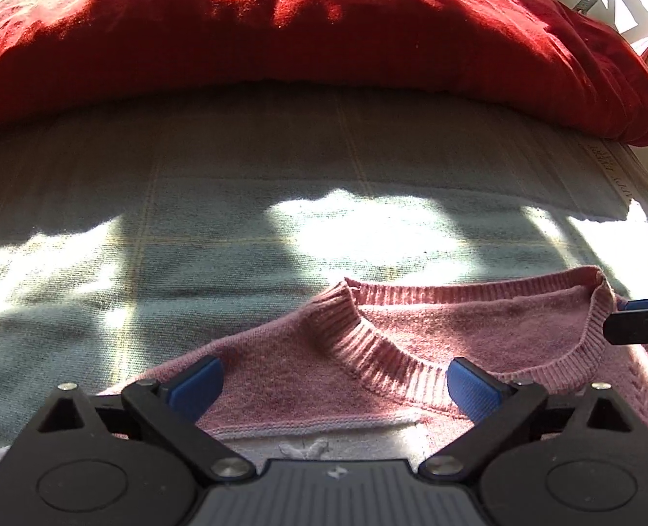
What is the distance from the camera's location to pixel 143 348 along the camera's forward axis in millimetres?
172

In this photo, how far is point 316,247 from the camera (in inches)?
8.84

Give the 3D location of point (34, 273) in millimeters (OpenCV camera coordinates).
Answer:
(-195, 5, 186)

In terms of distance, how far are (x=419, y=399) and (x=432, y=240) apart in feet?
0.374

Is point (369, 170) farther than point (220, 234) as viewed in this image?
Yes

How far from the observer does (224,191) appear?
0.244 m

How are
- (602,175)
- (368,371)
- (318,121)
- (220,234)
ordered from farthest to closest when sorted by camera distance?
(602,175)
(318,121)
(220,234)
(368,371)

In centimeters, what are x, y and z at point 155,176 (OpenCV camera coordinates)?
(-12.6, -6.5, 24.6)

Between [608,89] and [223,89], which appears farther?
[608,89]

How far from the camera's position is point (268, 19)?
265 mm

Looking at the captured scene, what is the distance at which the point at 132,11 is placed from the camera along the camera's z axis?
23.7 cm

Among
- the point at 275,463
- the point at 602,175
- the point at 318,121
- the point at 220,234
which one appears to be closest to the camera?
the point at 275,463

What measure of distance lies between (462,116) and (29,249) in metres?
0.419

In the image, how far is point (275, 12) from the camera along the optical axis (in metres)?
0.266

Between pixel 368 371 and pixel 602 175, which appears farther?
pixel 602 175

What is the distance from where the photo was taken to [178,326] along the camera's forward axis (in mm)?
181

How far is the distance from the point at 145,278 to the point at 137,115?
183mm

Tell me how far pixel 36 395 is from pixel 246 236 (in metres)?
0.163

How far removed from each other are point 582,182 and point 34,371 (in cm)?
52.8

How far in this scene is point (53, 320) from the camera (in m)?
0.169

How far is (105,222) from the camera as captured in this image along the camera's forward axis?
0.217m

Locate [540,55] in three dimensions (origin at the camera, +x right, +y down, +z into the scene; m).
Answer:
(0.254, -0.251, 0.322)

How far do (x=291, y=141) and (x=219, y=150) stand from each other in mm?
59
